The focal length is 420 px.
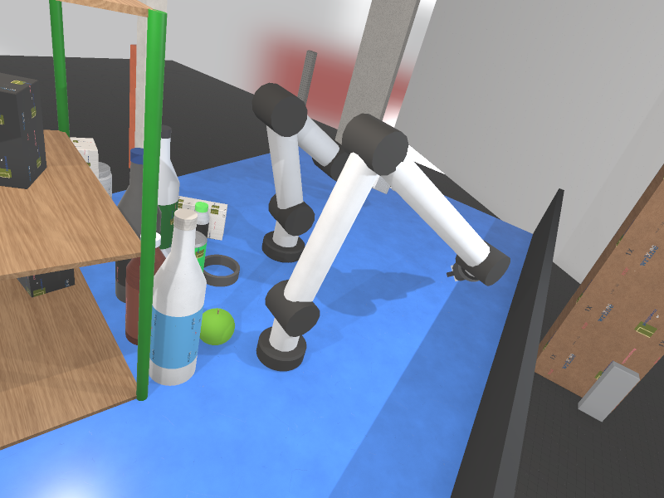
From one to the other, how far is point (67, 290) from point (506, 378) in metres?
0.809

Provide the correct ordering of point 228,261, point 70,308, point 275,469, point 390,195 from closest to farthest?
point 275,469, point 70,308, point 228,261, point 390,195

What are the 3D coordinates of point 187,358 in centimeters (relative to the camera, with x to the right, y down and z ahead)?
(-23.1, 17.4, 67.3)

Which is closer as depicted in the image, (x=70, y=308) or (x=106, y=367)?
(x=106, y=367)

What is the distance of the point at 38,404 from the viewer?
60.1 centimetres

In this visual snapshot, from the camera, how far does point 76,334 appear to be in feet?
2.359

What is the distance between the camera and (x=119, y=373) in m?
0.676

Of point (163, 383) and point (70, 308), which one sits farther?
point (70, 308)

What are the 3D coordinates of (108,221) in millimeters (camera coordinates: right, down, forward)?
(-295, -37, 556)

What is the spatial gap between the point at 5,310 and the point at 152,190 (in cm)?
46.9

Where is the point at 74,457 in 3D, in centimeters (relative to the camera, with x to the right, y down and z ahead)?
(-34.3, 27.7, 56.1)

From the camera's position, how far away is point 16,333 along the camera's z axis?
0.691 m

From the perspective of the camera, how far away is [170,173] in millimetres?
857

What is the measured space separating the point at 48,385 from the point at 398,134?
25.08 inches

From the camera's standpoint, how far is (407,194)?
68.2 cm

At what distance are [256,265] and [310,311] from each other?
353 mm

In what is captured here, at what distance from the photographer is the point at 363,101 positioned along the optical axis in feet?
8.429

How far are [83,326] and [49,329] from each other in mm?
50

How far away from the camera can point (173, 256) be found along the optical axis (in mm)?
589

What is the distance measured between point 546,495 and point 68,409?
172.0cm

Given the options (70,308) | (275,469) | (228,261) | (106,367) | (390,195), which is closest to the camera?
(275,469)

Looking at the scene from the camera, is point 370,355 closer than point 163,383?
No

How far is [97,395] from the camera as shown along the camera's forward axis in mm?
636
